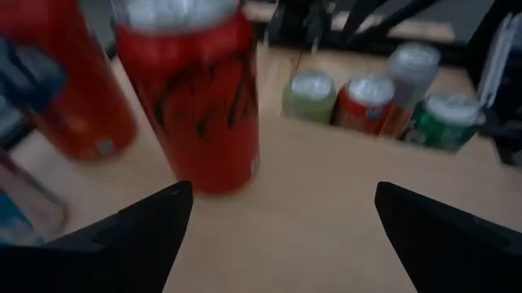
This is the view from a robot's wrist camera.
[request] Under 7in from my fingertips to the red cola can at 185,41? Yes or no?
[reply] Yes
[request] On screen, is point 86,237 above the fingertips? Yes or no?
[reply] No
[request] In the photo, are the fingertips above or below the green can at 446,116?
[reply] Below
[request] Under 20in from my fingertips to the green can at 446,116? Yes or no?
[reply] Yes
